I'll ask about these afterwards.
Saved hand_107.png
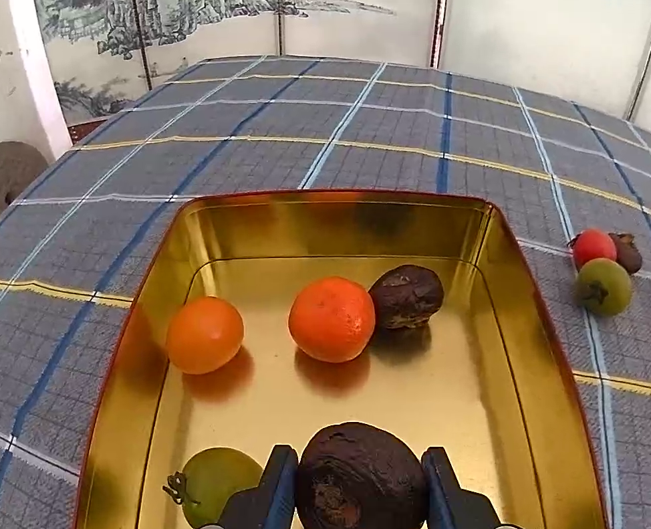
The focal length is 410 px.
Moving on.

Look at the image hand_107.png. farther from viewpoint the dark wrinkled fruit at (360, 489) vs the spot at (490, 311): the spot at (490, 311)
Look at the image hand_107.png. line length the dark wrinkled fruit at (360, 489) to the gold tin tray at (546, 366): 102 mm
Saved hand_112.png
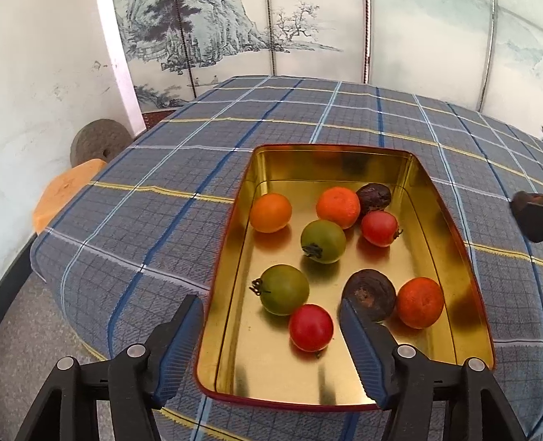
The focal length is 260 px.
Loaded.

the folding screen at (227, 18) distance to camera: 972 mm
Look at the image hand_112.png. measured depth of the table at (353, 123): 408 mm
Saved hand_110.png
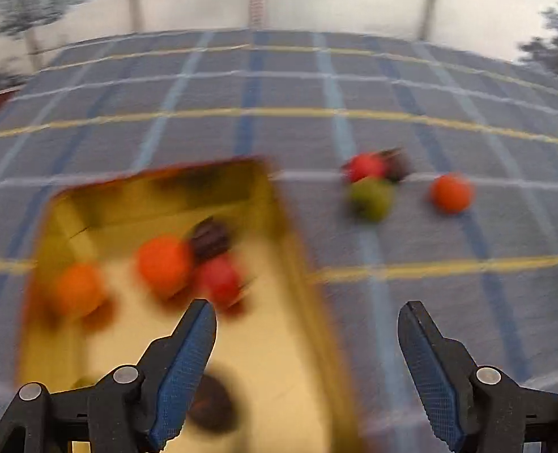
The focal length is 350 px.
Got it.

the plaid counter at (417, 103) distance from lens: 422 mm
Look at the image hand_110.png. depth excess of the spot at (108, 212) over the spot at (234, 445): 86 mm
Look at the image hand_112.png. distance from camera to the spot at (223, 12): 949 mm
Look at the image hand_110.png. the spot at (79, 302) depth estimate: 199 mm
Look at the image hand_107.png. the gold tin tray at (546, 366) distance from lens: 149 mm
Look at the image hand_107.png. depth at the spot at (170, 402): 180 mm
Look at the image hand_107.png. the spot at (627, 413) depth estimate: 163 mm
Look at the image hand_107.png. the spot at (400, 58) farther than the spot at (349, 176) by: 592 mm
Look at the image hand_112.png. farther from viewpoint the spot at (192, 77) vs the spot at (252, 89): the spot at (192, 77)
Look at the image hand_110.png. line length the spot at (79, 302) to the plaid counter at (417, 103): 445 mm
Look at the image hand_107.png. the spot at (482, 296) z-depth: 221 mm
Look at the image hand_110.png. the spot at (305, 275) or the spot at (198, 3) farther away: the spot at (198, 3)
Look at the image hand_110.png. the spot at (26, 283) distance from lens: 229 mm
